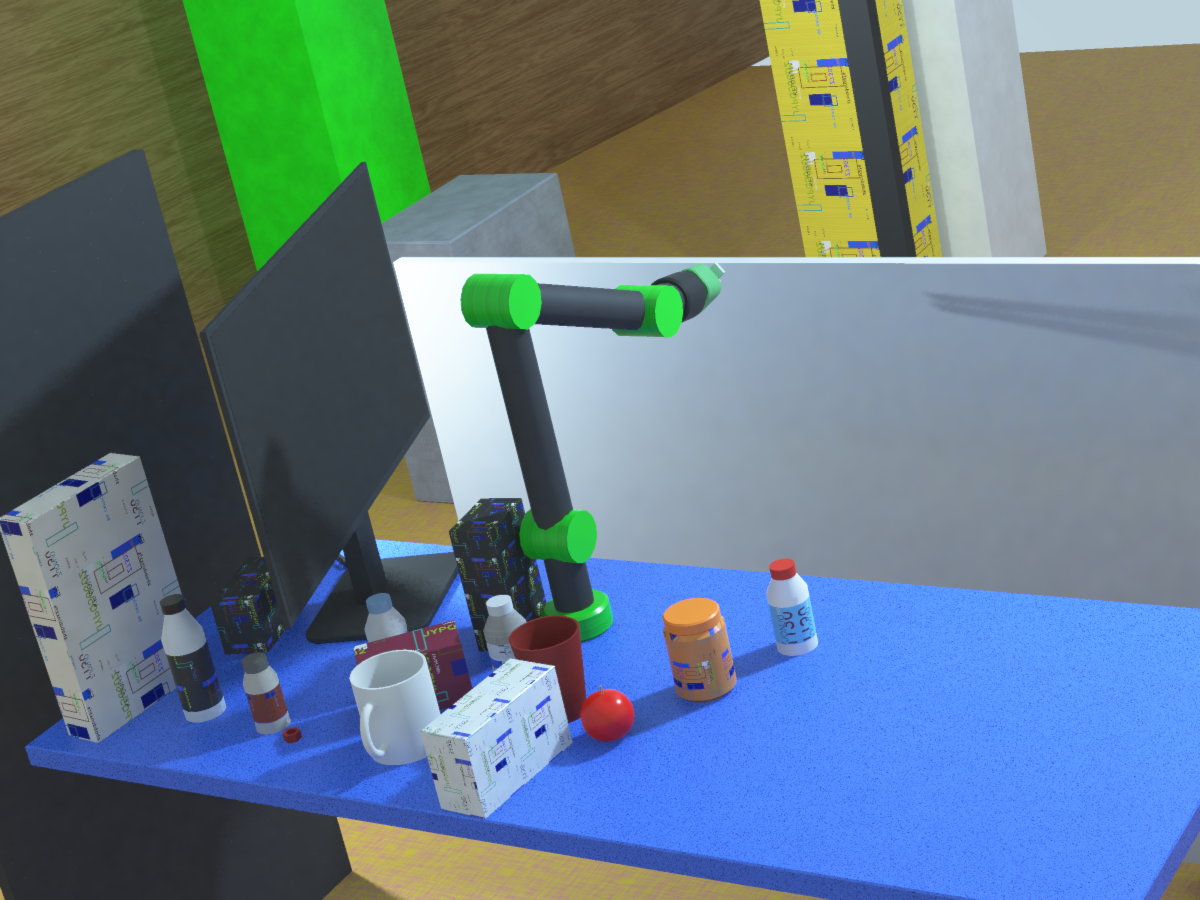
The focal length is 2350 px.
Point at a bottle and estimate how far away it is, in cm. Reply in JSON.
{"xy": [190, 662], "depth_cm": 286.9}
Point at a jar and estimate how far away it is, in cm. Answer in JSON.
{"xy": [698, 650], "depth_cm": 265.6}
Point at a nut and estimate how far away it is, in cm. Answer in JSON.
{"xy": [292, 735], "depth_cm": 279.8}
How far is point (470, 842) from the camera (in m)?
3.68
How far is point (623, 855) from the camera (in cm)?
246.0
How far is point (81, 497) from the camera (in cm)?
285.2
